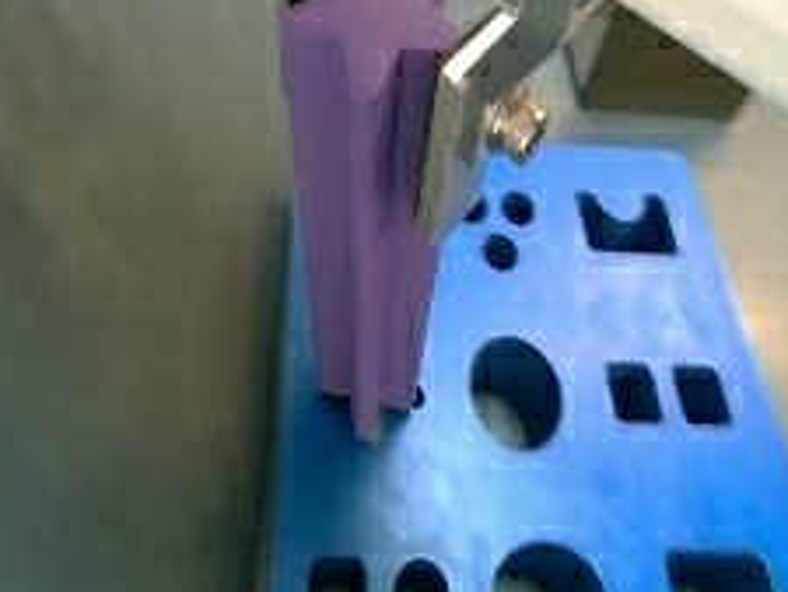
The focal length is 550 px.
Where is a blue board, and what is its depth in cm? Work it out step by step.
Pixel: (600, 499)
Edges: (281, 418), (775, 418)
Size in the image = 775 - 281 = 494 px
Physical size: about 22.7 cm
Distance from the camera = focal length * physical size / size in the image = 550 * 22.7 / 494 = 25.3 cm
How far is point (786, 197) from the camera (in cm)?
37.7
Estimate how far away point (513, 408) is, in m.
0.289
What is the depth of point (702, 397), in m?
0.267
